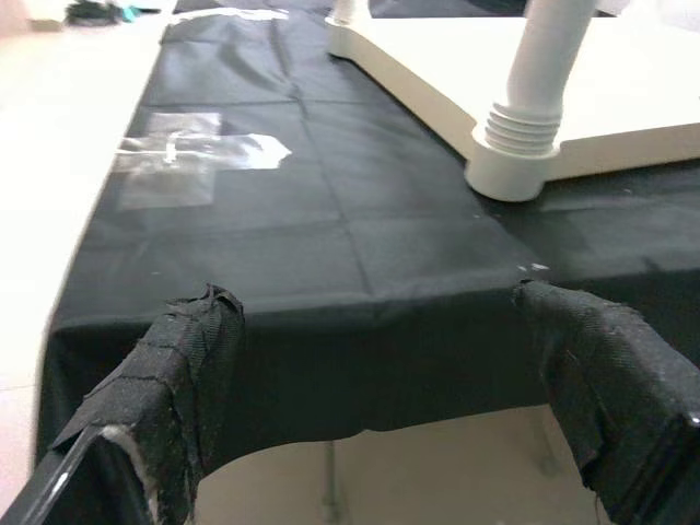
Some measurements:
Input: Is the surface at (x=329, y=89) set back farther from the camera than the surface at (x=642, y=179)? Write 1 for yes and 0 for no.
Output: 1
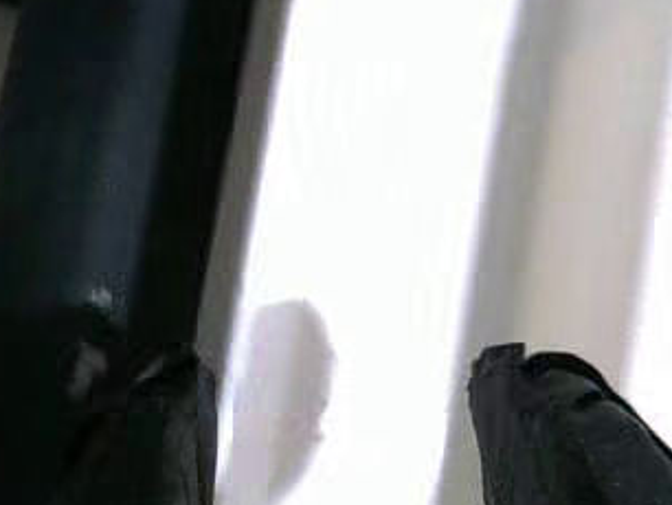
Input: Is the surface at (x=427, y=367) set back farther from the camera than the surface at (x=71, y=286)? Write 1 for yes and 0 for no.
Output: 1
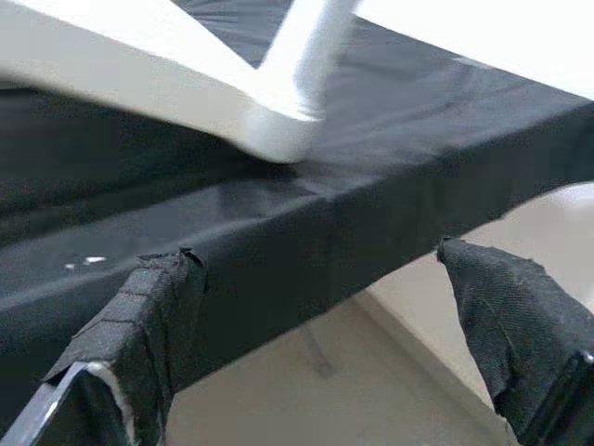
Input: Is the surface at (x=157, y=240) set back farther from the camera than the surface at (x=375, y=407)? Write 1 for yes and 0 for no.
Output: 0
